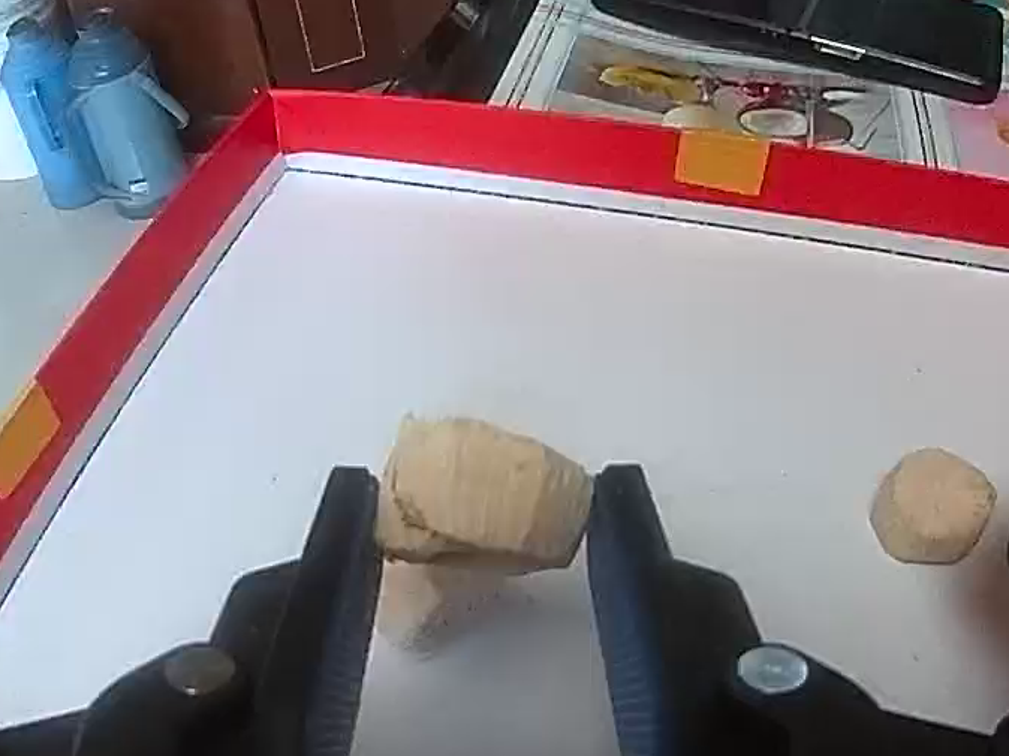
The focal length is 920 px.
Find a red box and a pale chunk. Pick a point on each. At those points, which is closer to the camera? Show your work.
Red box: pixel (705, 165), depth: about 24.3 cm
Pale chunk: pixel (484, 491), depth: about 11.5 cm
Compare the depths: 11.5 < 24.3
Answer: pale chunk
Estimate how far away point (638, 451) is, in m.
0.196
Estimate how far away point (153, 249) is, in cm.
22.2
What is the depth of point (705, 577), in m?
0.096
